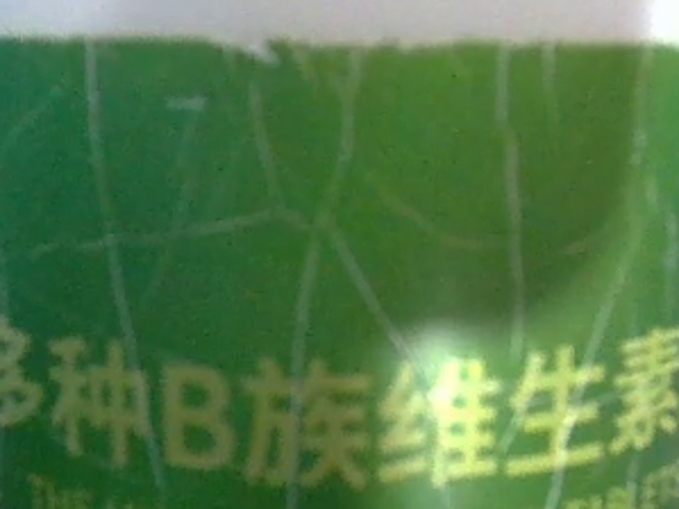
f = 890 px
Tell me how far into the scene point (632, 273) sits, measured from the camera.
Approximately 4.6 cm
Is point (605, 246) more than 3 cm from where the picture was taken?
Yes
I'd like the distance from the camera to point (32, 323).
Approximately 4.7 cm
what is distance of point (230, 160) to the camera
Approximately 4.2 cm
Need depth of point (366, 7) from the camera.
Approximately 4.1 cm
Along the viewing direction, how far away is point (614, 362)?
Approximately 4.7 cm
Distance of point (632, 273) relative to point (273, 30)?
Approximately 2.2 cm
